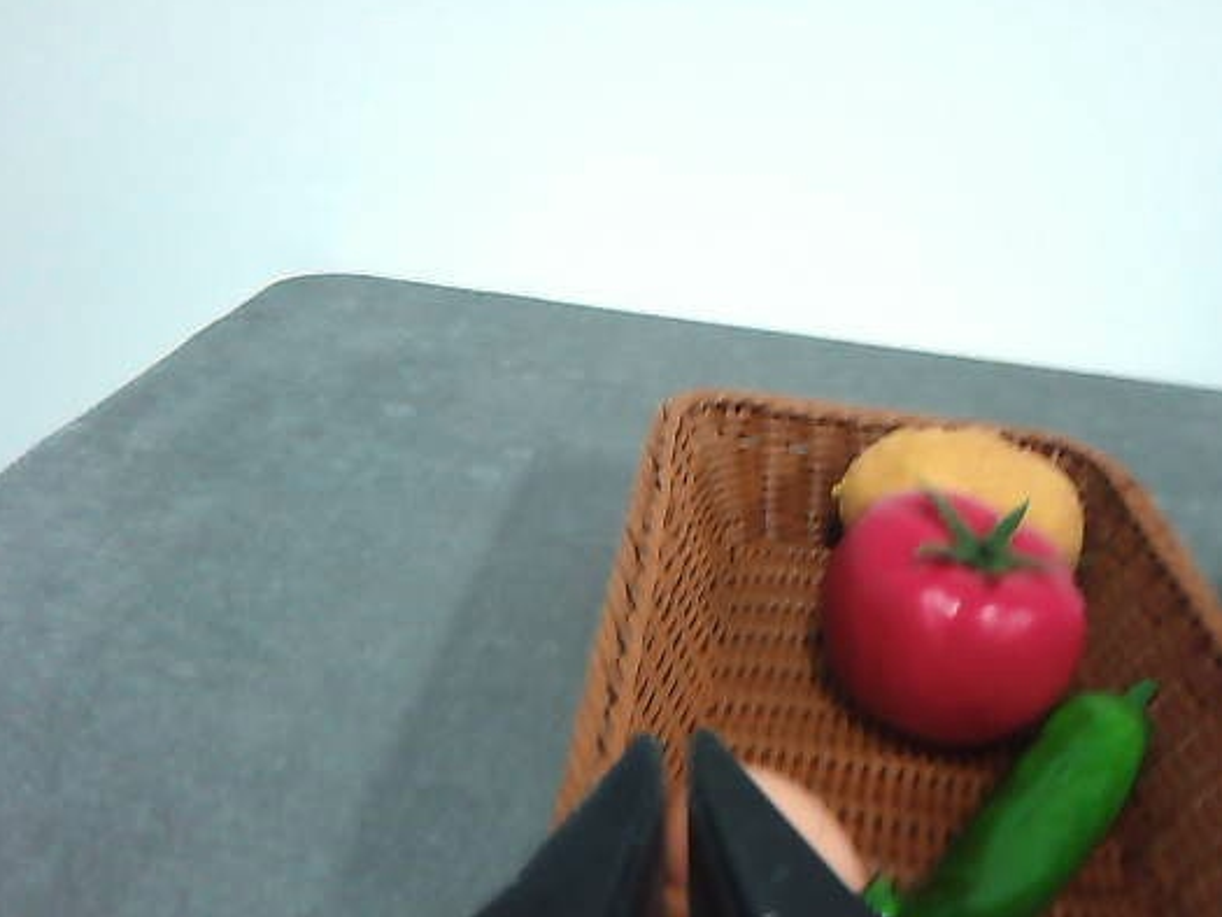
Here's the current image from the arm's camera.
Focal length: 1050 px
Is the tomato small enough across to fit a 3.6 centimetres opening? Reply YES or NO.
NO

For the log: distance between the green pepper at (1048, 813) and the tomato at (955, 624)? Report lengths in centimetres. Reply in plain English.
Approximately 5.9 centimetres.

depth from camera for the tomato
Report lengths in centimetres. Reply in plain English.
Roughly 31.8 centimetres.

